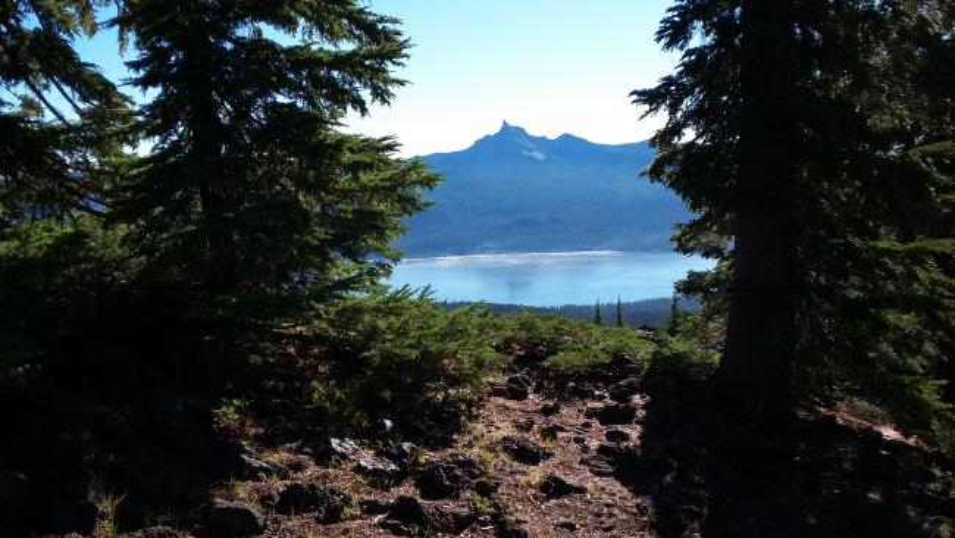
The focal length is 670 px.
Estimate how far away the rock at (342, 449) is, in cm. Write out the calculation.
Opposite edges: (326, 449), (362, 450)
Real size ≈ 32.9 cm
Apparent size = sqrt((362 - 326)^2 + (450 - 449)^2) = 36 px
Depth = focal length * real size / apparent size = 670 * 32.9 / 36 = 612.3 cm
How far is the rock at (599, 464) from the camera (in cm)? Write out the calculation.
Opposite edges: (586, 455), (611, 475)
Real size ≈ 35.2 cm
Apparent size = sqrt((611 - 586)^2 + (475 - 455)^2) = 32 px
Depth = focal length * real size / apparent size = 670 * 35.2 / 32 = 737.0 cm
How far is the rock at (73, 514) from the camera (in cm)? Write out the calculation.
Opposite edges: (48, 517), (97, 517)
Real size ≈ 33.0 cm
Apparent size = 97 - 48 = 49 px
Depth = focal length * real size / apparent size = 670 * 33.0 / 49 = 451.2 cm
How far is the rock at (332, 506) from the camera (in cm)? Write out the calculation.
Opposite edges: (333, 488), (333, 524)
Real size ≈ 28.7 cm
Apparent size = 524 - 488 = 36 px
Depth = focal length * real size / apparent size = 670 * 28.7 / 36 = 534.1 cm
